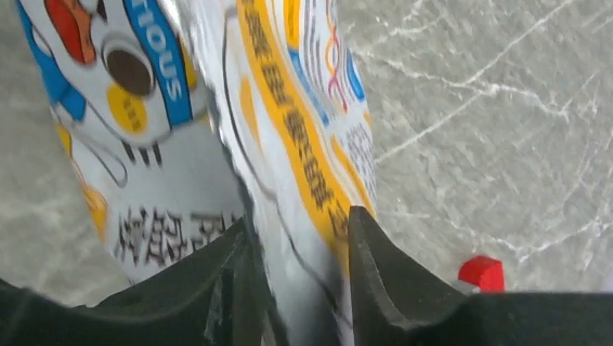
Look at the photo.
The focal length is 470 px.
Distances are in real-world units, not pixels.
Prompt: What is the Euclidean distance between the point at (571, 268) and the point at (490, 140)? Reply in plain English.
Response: The Euclidean distance from the point at (571, 268) to the point at (490, 140) measures 24.6 cm.

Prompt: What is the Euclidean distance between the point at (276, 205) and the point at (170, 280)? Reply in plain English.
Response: The Euclidean distance from the point at (276, 205) to the point at (170, 280) measures 5.0 cm.

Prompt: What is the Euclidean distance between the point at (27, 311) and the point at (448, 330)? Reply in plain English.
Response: The Euclidean distance from the point at (27, 311) to the point at (448, 330) measures 3.3 cm.

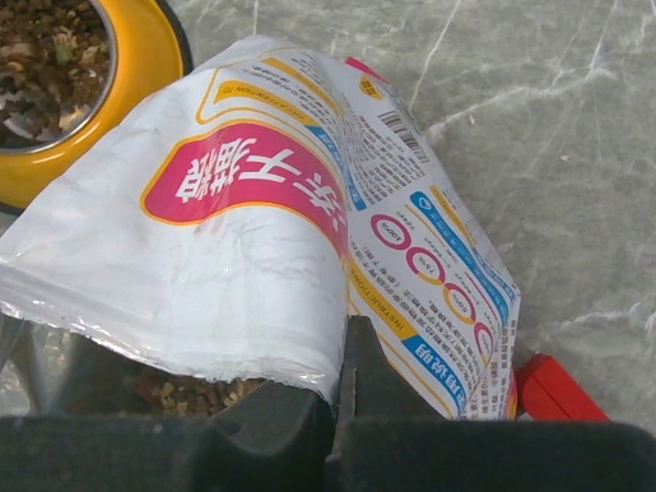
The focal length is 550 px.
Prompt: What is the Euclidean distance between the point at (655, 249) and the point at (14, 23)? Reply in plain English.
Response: The Euclidean distance from the point at (655, 249) to the point at (14, 23) measures 51.9 cm.

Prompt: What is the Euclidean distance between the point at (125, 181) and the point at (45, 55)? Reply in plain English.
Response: The Euclidean distance from the point at (125, 181) to the point at (45, 55) measures 33.7 cm.

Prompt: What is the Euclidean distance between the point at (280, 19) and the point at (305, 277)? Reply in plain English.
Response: The Euclidean distance from the point at (280, 19) to the point at (305, 277) measures 38.2 cm.

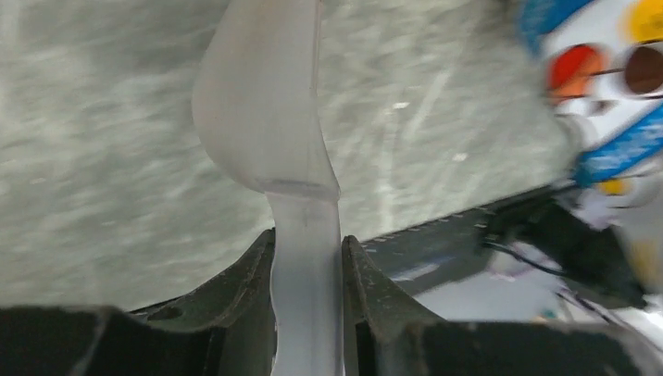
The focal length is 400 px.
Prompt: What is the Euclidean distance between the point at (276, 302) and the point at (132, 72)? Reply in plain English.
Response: The Euclidean distance from the point at (276, 302) to the point at (132, 72) measures 15.1 cm.

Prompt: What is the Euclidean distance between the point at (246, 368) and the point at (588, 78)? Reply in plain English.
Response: The Euclidean distance from the point at (246, 368) to the point at (588, 78) measures 19.6 cm.

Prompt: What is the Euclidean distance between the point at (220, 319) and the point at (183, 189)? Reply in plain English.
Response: The Euclidean distance from the point at (220, 319) to the point at (183, 189) measures 19.4 cm.

